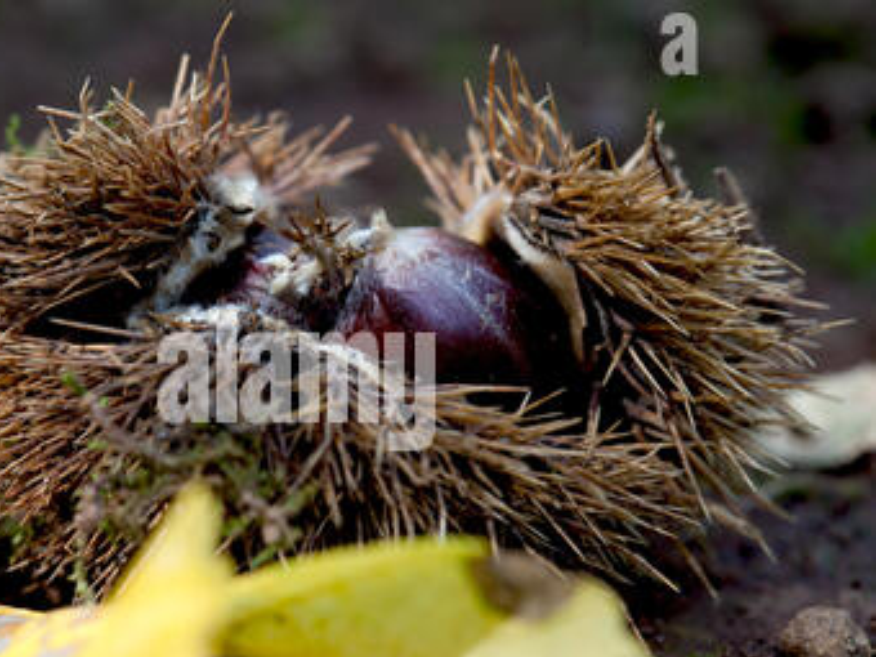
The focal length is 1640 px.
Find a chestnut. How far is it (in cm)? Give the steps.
Pixel: (459, 310)
Opposite edges: (359, 266), (570, 356)
Span in the image = √((570 - 359)² + (356 - 266)²) = 229 px
True span ≈ 2.5 cm
Distance = focal length · true span / span in the image = 1640 · 2.5 / 229 = 17.9 cm
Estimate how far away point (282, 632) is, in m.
0.14
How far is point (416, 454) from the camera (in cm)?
16.5
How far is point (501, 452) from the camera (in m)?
0.17
